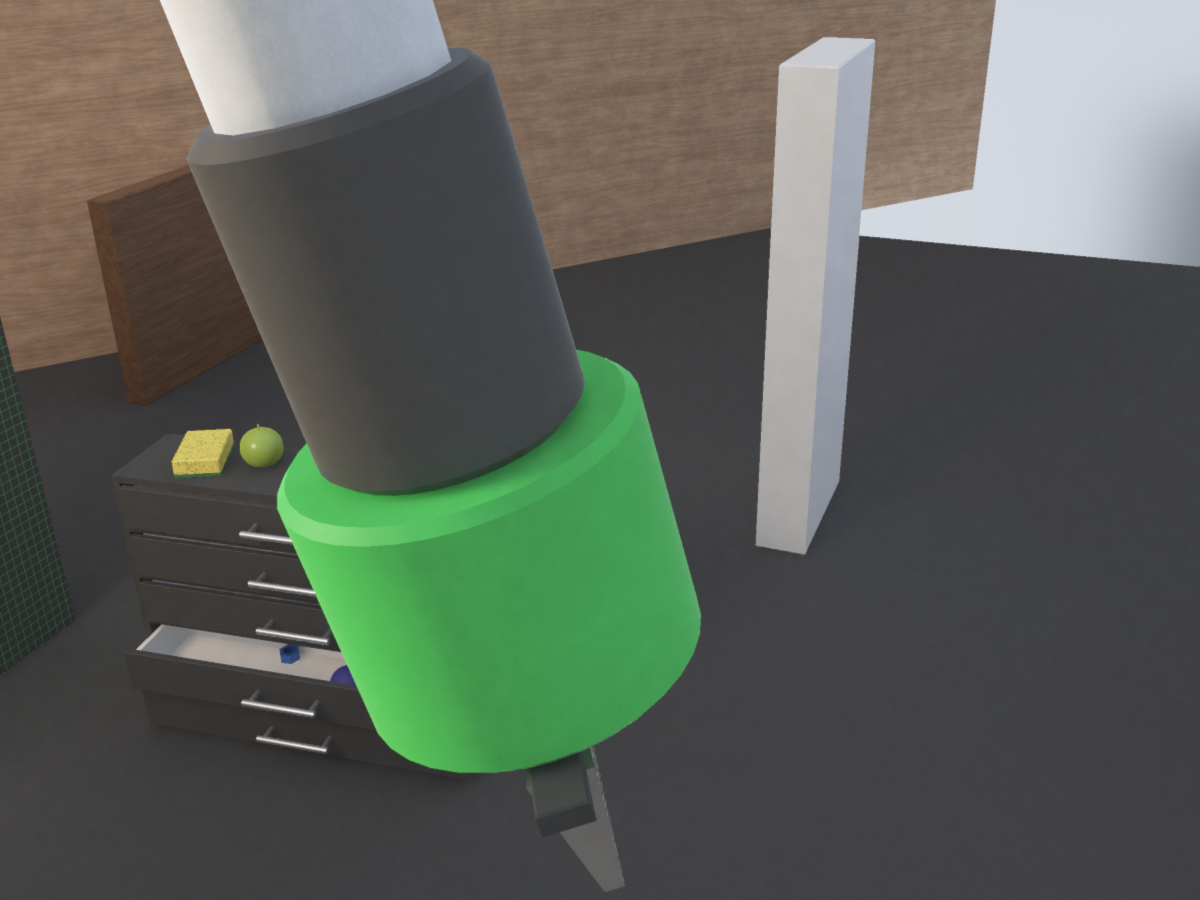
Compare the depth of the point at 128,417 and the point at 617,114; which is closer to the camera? the point at 128,417
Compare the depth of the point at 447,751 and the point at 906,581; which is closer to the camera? the point at 447,751
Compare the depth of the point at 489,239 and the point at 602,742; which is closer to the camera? the point at 489,239
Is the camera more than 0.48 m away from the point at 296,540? no
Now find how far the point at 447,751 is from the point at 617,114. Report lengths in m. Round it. around 4.2 m
